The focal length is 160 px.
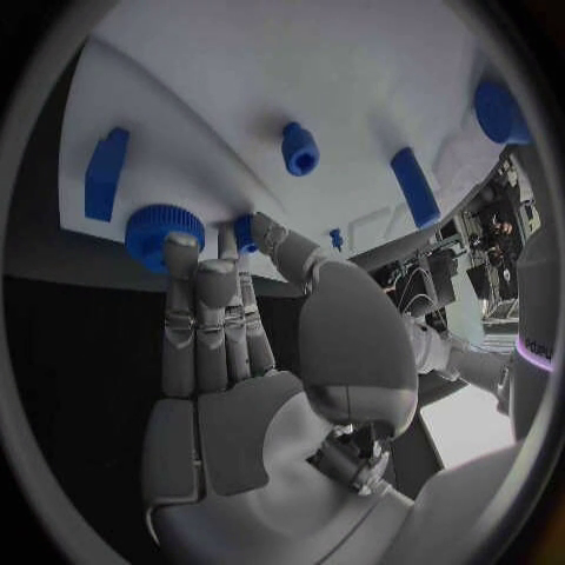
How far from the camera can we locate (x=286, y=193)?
0.288 ft

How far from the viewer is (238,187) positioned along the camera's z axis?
0.297 feet

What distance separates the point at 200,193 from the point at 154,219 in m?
0.031

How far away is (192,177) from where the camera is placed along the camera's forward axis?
7.2cm

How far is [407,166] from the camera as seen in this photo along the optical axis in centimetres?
6.3

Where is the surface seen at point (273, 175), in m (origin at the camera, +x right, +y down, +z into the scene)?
(-0.002, -0.042, 0.073)

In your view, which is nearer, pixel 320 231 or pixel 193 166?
pixel 193 166

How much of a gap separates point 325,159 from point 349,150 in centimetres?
1.3

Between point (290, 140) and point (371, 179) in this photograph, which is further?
point (371, 179)

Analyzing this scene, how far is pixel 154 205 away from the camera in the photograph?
0.077 m

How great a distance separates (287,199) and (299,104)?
0.052 m

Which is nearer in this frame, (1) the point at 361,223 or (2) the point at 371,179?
(2) the point at 371,179

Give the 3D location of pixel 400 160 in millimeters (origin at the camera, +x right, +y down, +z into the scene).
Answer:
(71, -56, 65)

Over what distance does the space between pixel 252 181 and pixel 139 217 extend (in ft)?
0.247

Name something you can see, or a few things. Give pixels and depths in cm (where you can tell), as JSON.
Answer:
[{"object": "blue nut", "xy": [300, 148], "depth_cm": 4.5}, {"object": "blue cylinder", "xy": [413, 184]}, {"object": "blue toothed disc", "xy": [153, 233], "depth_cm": 8.1}, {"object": "board", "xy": [236, 106], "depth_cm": 3.9}, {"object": "blue block", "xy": [106, 175]}]

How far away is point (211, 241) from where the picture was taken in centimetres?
13.8

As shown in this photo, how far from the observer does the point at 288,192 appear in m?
0.087

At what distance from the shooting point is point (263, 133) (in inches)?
2.01
